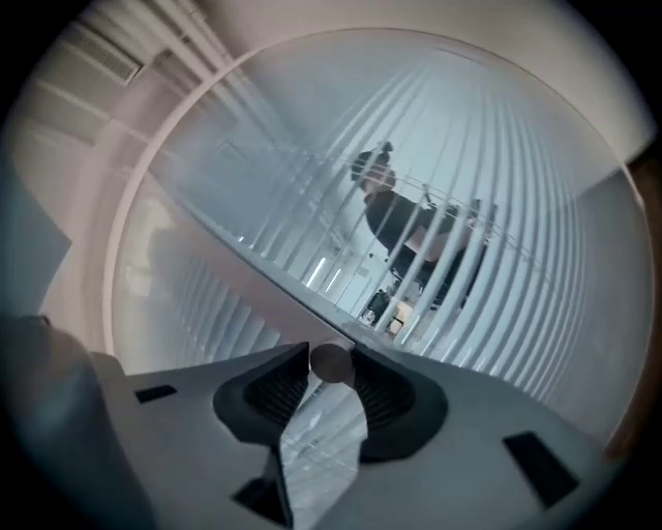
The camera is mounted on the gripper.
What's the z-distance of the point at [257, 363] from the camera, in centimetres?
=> 6.7 cm.
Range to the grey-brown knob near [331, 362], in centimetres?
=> 9.7 cm.
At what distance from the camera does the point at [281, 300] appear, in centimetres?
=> 13.0 cm.
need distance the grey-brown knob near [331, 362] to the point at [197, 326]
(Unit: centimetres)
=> 22.6 cm.
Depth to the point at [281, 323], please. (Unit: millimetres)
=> 129 mm.
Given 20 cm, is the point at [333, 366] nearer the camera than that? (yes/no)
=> Yes.
